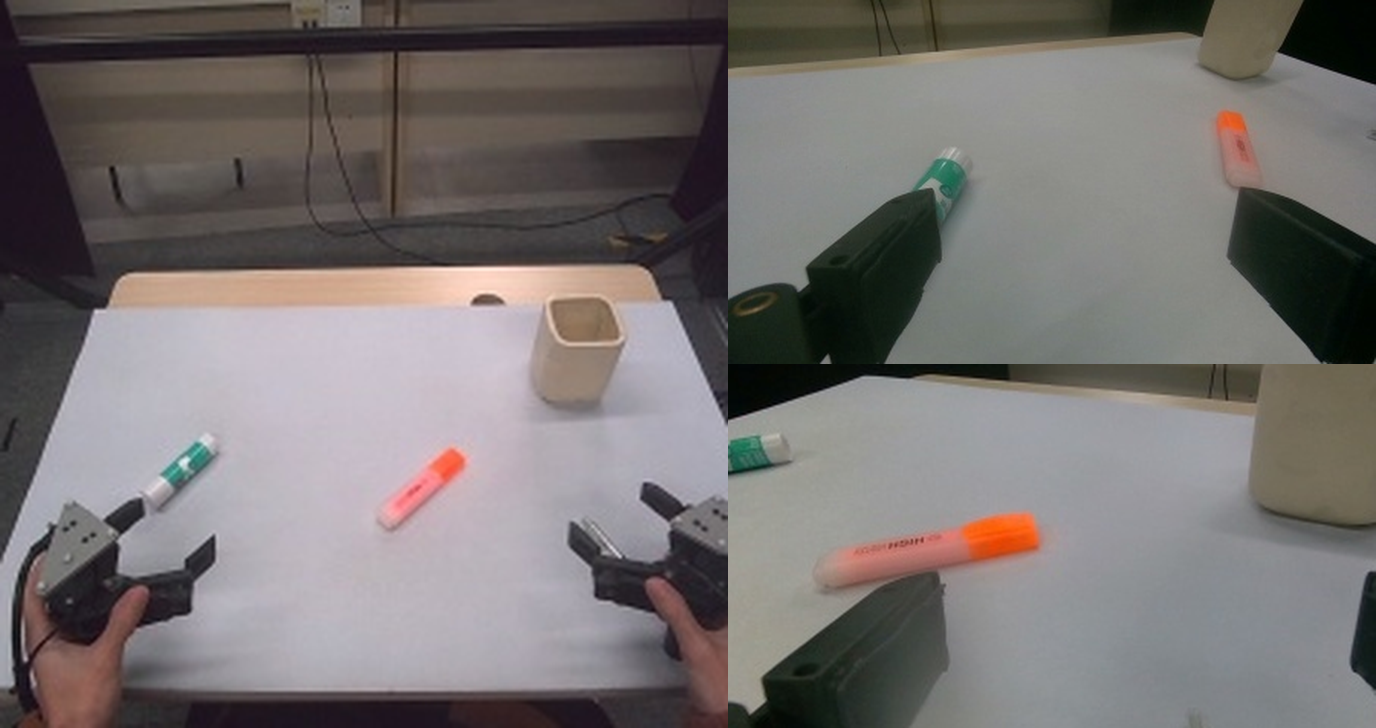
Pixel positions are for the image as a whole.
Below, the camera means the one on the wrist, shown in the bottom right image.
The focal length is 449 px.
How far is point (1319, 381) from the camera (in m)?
0.22
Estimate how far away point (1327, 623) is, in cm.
19.7
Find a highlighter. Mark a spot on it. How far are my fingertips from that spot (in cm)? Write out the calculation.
Where the fingertips would meet: pixel (1142, 584), depth ≈ 11.2 cm
Highlighter: pixel (928, 550), depth ≈ 24.3 cm
Ahead = object depth - fingertip depth = 24.3 - 11.2 = 13.1 cm
Right of the fingertips ≈ -10.6 cm
Down from the fingertips ≈ -1.1 cm
Straight-line distance = √(ahead² + right² + down²) = √(13.1² + (-10.6)² + (-1.1)²) = 16.9 cm
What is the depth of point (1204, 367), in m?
1.44
